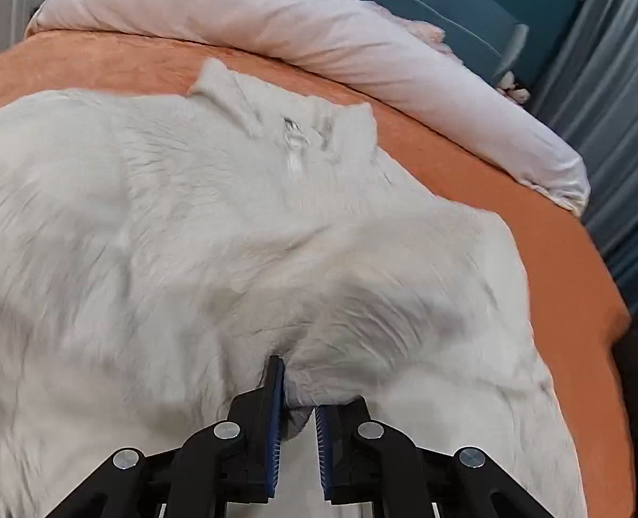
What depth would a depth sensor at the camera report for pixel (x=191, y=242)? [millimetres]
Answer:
187mm.
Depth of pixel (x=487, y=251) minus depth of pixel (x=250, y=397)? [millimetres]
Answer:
195mm.
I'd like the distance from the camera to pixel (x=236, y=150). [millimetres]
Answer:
274mm.
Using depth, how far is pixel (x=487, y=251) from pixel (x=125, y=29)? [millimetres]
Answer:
789mm.
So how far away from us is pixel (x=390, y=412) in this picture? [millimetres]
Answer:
153mm.
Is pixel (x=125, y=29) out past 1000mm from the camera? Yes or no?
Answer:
No.
